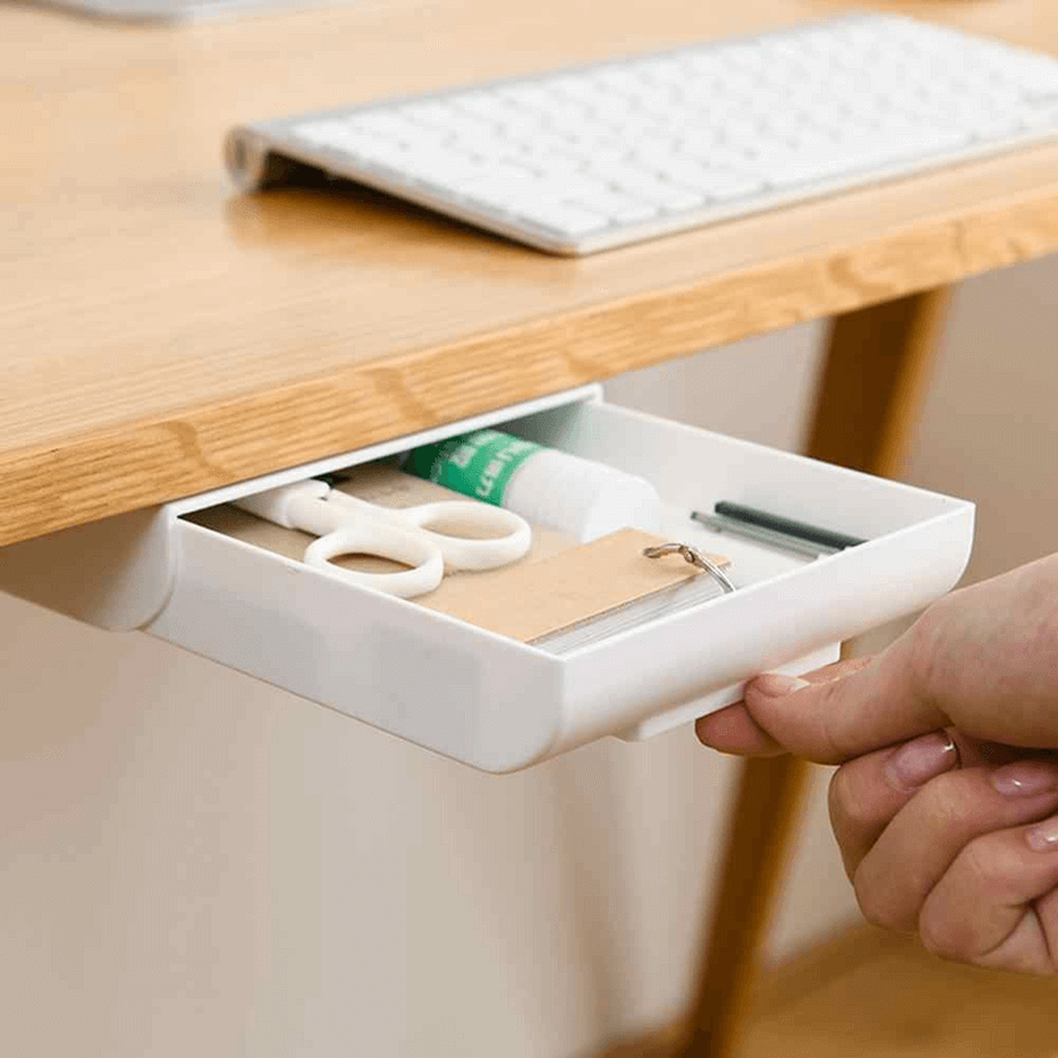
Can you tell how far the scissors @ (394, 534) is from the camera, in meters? approx. 0.820 meters
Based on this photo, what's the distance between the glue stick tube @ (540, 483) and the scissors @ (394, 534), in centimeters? approx. 6.3 centimeters
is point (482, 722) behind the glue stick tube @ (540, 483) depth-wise no
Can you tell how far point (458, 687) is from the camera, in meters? approx. 0.753 meters
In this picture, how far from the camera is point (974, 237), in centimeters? approx. 96.5 centimeters
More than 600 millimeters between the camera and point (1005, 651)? yes
